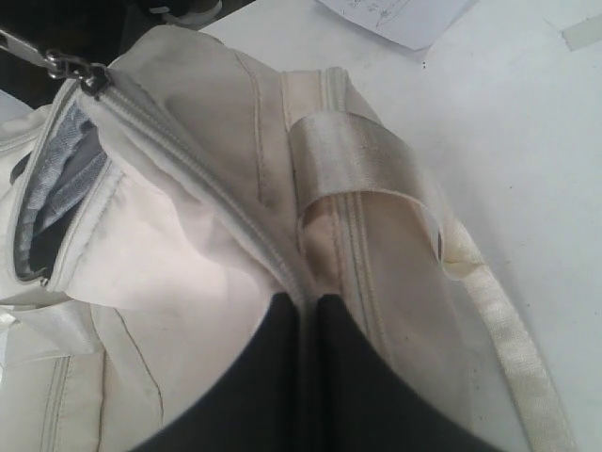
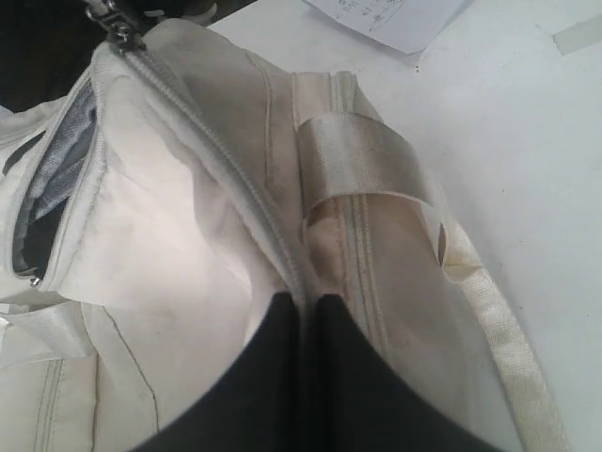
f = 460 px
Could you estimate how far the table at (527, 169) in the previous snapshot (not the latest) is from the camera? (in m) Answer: Approximately 0.264 m.
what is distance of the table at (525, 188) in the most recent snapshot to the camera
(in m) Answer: Approximately 0.260 m.
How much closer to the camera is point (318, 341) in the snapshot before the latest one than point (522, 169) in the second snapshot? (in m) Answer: 0.167 m.
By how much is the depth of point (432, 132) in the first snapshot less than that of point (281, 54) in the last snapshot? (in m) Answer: 0.118 m.
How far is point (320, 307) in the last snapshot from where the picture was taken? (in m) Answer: Approximately 0.106 m.
